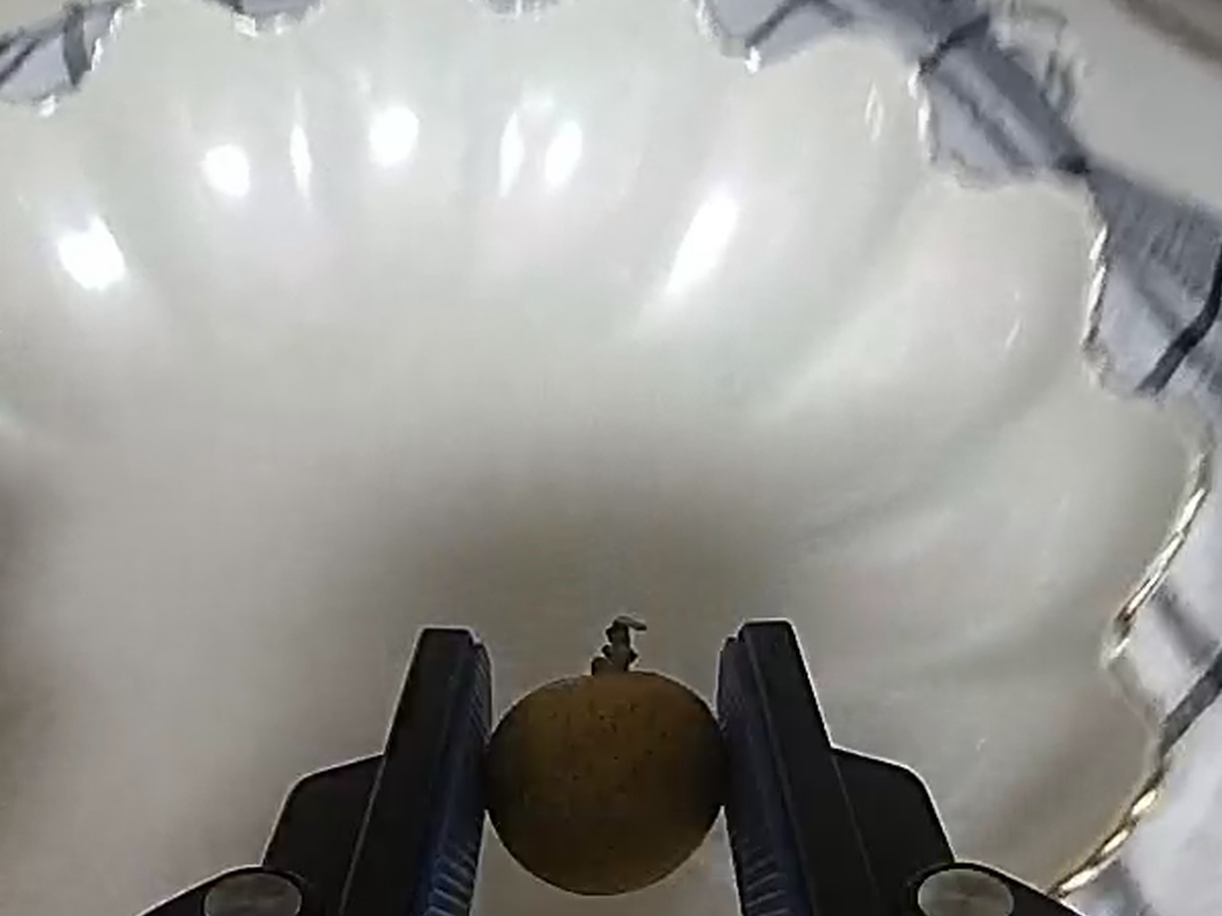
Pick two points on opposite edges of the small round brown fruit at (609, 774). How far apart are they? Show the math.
Real size ~ 2.3 cm
Opposite edges: (510, 857), (702, 698)
Size in the image = sqrt((702 - 510)**2 + (857 - 698)**2) = 249 px
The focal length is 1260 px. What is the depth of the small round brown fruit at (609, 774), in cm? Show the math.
Depth = focal length * real size / size in the image = 1260 * 2.3 / 249 = 11.6 cm
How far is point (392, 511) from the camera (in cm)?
26.5
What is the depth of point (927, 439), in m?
0.25
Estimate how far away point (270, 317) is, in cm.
30.0
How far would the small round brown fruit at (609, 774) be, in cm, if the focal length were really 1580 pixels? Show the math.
Depth = focal length * real size / size in the image = 1580 * 2.3 / 249 = 14.6 cm
